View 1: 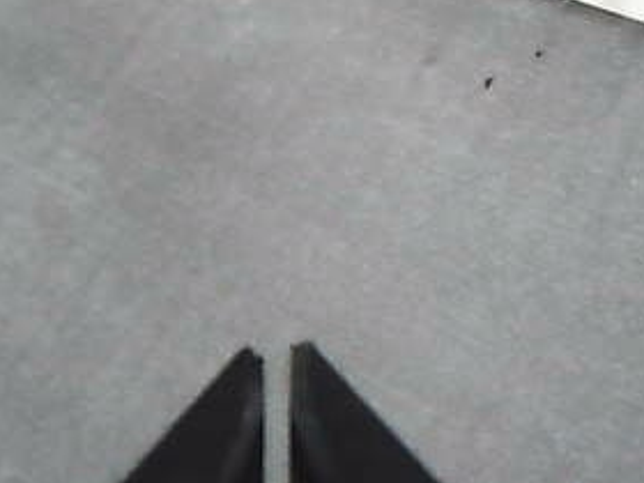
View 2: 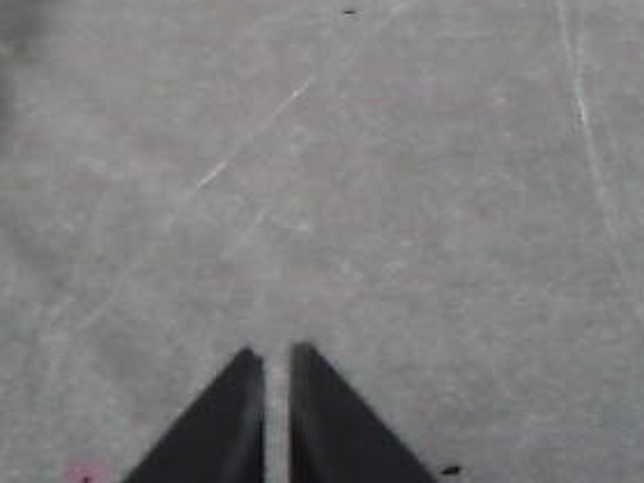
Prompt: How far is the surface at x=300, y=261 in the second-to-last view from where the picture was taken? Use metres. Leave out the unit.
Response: 0.377

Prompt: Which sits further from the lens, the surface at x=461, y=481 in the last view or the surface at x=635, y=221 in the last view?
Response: surface at x=635, y=221 in the last view

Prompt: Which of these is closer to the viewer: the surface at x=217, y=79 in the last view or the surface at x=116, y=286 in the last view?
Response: surface at x=116, y=286 in the last view

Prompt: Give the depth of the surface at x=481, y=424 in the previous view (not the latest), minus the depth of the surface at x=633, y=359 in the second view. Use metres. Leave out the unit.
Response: 0.057

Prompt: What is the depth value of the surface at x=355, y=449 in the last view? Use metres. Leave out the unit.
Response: 0.096

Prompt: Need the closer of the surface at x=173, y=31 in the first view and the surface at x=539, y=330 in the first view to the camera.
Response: surface at x=539, y=330 in the first view

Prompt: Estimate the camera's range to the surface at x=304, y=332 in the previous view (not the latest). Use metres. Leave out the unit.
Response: 0.367

